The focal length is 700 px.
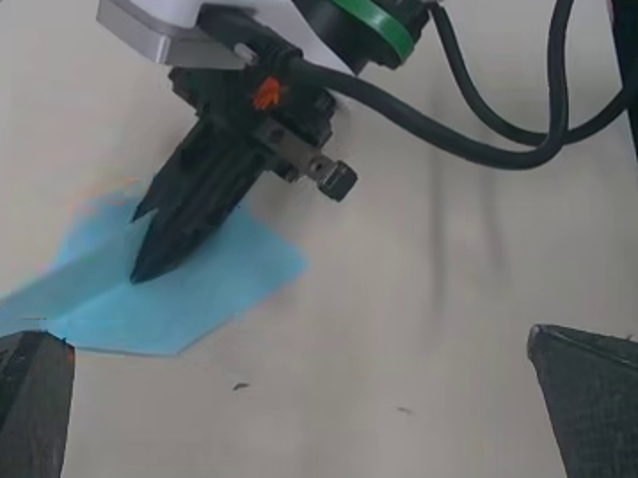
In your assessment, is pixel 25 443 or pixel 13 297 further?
pixel 13 297

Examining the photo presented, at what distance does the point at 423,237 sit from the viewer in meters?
0.323

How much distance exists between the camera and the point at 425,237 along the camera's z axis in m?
0.323

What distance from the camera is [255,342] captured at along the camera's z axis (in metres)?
0.272

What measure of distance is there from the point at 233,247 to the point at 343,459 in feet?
0.360

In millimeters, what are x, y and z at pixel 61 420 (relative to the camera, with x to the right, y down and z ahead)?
(-34, 24, 88)

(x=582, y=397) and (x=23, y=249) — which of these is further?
(x=23, y=249)

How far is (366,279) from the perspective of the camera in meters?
0.301

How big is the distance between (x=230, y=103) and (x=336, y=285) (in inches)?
3.52

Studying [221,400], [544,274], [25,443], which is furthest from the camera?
[544,274]

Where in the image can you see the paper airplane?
(134, 294)

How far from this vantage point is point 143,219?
29.0 cm

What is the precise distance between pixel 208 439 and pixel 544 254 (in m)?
0.172

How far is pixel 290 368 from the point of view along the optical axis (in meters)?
0.264

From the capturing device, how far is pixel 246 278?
0.968 ft

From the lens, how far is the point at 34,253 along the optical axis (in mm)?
296

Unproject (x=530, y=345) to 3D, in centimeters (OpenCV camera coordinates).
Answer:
(3.1, 1.6, 10.6)

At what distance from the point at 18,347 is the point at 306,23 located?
187 mm
